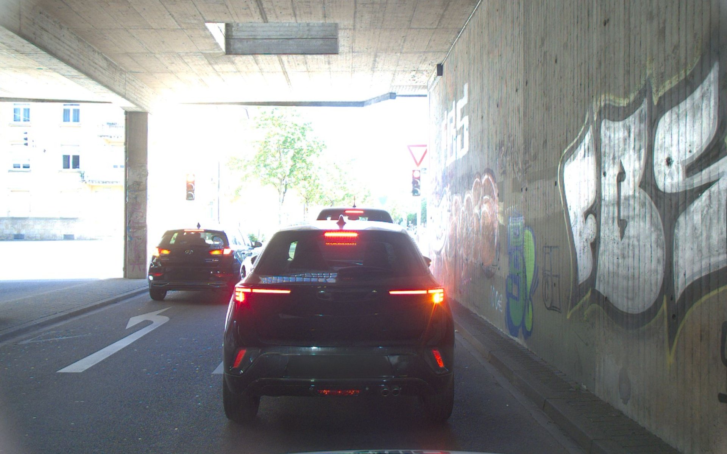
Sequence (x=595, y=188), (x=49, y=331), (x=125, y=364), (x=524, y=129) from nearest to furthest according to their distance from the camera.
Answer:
(x=595, y=188)
(x=125, y=364)
(x=524, y=129)
(x=49, y=331)

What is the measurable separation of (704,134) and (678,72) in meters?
0.52

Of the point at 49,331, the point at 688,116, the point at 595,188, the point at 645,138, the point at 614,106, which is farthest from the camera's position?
the point at 49,331

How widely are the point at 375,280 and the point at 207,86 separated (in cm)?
1221

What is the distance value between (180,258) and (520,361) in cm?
709

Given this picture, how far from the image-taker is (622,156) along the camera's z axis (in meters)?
4.92

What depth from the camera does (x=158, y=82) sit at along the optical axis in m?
14.8

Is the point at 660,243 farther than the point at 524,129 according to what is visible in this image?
No

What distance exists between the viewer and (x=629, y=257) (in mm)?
4771

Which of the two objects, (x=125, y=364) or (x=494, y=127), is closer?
(x=125, y=364)

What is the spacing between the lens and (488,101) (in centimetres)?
945

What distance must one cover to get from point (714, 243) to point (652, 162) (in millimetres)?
960

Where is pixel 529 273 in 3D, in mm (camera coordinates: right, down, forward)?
(1902, 570, 7256)

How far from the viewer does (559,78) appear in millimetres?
6285

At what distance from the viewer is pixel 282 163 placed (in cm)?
5374

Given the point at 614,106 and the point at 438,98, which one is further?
the point at 438,98

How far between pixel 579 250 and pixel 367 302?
100.0 inches

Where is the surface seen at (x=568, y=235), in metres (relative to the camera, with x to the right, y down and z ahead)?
(1.98, 0.12, 6.08)

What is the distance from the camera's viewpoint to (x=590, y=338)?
554cm

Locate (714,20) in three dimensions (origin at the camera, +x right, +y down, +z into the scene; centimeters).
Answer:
(209, -117, 371)

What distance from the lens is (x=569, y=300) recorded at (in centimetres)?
602

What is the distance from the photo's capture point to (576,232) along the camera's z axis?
5.84 m

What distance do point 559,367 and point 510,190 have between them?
8.72ft
